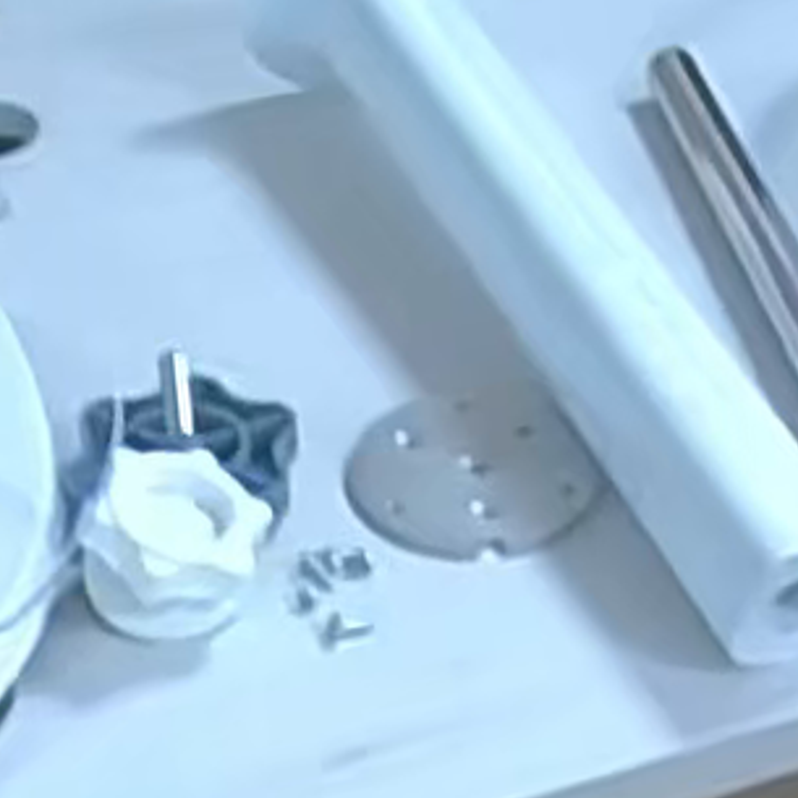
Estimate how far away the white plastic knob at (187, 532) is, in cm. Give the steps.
Edge pixels: (77, 531), (270, 531)
Actual size ≈ 5.9 cm
Apparent size = 270 - 77 = 193 px
Focal length ≈ 1830 px
Distance from the camera = focal length * actual size / apparent size = 1830 * 5.9 / 193 = 55.9 cm
